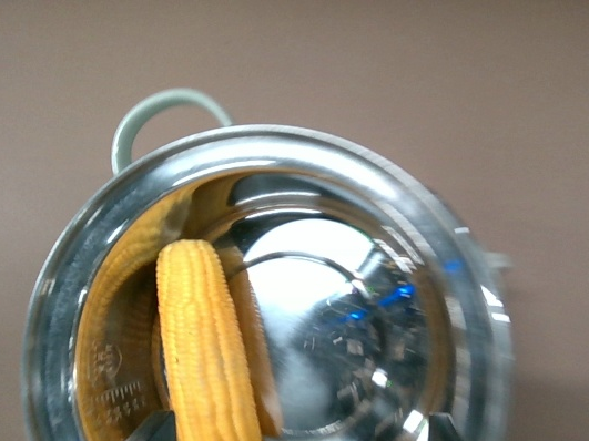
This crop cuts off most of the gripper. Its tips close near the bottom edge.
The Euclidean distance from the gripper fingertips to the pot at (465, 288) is 9.7cm.
